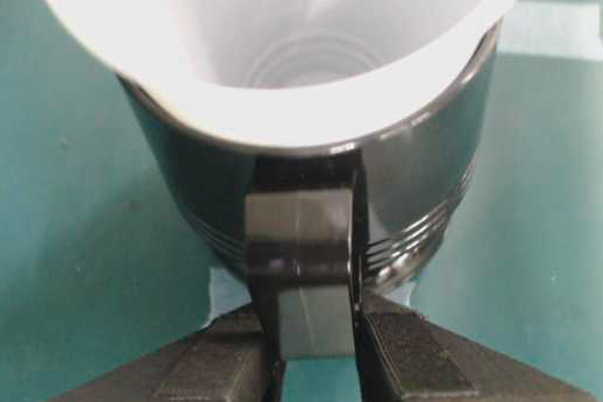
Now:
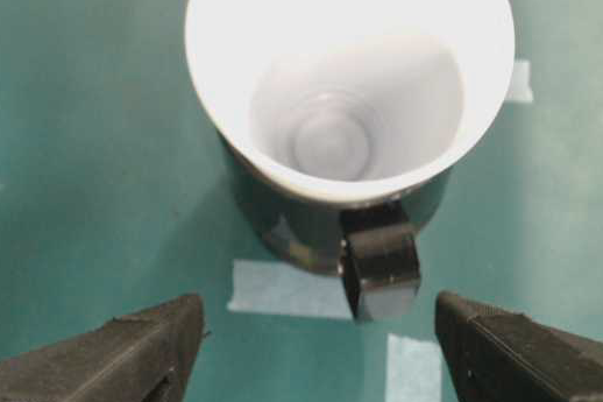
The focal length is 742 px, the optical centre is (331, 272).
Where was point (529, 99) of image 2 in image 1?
[599, 55]
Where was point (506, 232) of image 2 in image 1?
[573, 232]
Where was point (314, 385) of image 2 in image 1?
out of view
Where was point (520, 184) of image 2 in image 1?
[590, 168]
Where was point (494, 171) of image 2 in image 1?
[555, 150]
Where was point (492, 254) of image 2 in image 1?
[555, 262]
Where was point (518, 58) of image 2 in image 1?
[584, 2]
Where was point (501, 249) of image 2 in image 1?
[565, 255]
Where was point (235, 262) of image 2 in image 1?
[211, 272]
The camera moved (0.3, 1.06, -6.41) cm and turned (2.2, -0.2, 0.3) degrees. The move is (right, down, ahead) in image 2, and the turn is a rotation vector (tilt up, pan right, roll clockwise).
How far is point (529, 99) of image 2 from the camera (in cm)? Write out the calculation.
In image 1: (599, 55)
Lens distortion: small
Without the rotation = (599, 55) rotated by (-2.2, 0.2, -0.3) degrees = (598, 84)
Shift in x = 598 - 529 = 69 px
Pixels from centre = 598 - 331 = 267 px
Depth = (focal length × move right - pixels from centre × move ahead) / shift = (742 × 0.3 - 267 × (-6.41)) / 69 = (222.6 - (-1711.47)) / 69 = 1934.07 / 69 = 28.0 cm
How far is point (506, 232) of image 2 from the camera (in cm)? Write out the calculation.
In image 1: (573, 232)
Lens distortion: small
Without the rotation = (573, 232) rotated by (-2.2, 0.2, -0.3) degrees = (575, 259)
Shift in x = 575 - 506 = 69 px
Pixels from centre = 575 - 331 = 244 px
Depth = (focal length × move right - pixels from centre × move ahead) / shift = (742 × 0.3 - 244 × (-6.41)) / 69 = (222.6 - (-1564.04)) / 69 = 1786.64 / 69 = 25.9 cm
